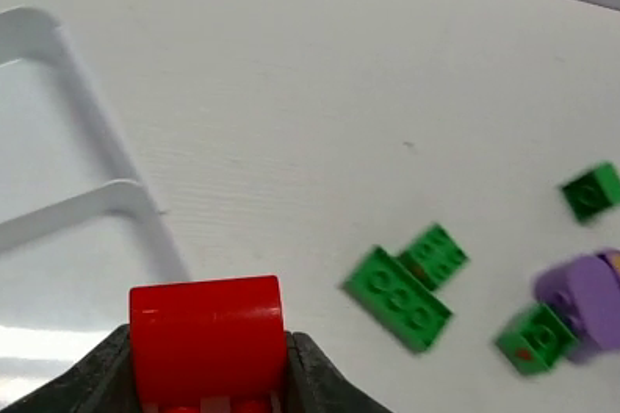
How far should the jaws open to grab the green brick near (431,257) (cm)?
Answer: 3.1 cm
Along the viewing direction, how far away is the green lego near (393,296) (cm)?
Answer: 36.7 cm
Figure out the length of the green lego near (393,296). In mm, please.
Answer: 65 mm
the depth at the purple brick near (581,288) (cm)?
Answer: 38.0 cm
